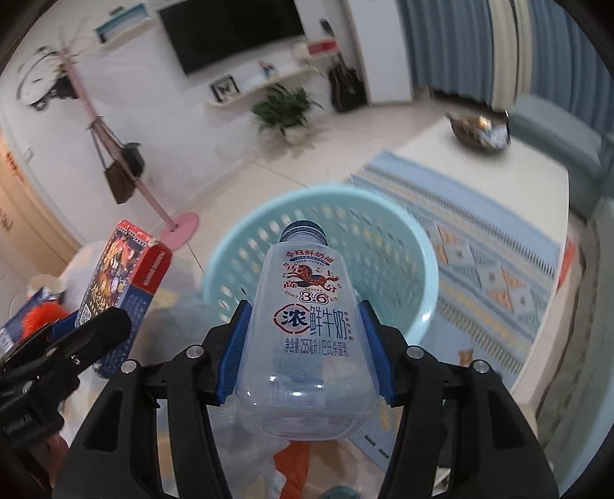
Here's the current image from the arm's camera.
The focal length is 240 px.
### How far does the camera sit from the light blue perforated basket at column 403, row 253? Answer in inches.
about 10.7 in

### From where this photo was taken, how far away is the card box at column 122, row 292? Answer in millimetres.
about 97 mm

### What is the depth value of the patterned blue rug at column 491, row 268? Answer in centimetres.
about 41.7 cm

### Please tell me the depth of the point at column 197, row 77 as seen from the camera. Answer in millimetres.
about 1185 mm

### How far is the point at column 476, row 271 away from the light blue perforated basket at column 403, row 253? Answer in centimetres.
about 30.9 cm

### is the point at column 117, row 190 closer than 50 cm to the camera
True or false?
false

